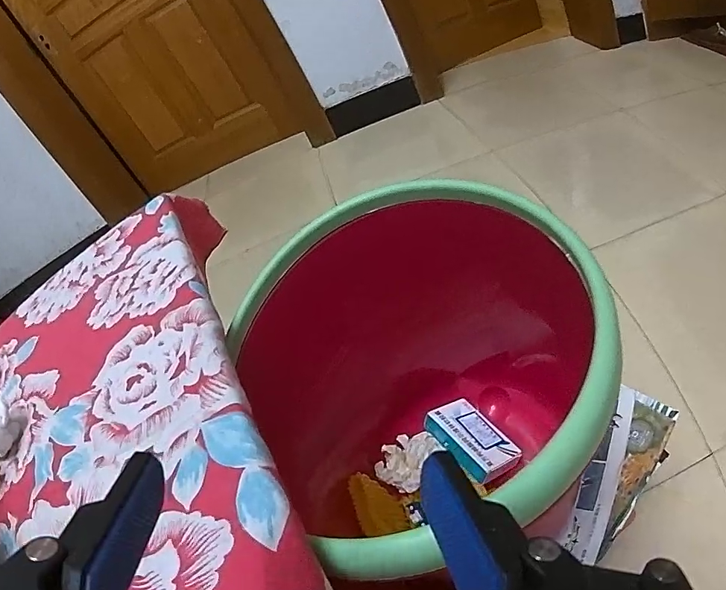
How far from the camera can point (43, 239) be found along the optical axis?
163.9 centimetres

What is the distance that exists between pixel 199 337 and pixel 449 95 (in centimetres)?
163.4

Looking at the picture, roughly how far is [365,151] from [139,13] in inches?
41.03

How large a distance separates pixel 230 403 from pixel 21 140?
5.899 ft

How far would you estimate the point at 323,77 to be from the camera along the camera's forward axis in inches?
59.21

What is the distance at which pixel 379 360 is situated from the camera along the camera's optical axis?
39.8cm

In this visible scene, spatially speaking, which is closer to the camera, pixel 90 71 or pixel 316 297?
pixel 316 297

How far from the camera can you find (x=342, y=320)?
36.1 cm

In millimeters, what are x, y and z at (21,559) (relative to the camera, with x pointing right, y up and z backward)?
(-60, -47, -54)

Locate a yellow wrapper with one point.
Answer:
[375,504]

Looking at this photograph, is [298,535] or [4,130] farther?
[4,130]

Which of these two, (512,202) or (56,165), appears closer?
(512,202)

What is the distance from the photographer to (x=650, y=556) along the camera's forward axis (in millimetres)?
481

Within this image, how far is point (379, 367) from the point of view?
0.40 m

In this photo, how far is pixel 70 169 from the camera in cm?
148.2

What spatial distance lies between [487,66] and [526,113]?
49.3cm

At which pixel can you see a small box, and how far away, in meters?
(471, 438), 0.403 meters

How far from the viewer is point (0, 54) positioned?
3.623 ft

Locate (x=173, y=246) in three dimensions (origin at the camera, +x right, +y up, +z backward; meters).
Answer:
(-0.151, 0.041, -0.344)
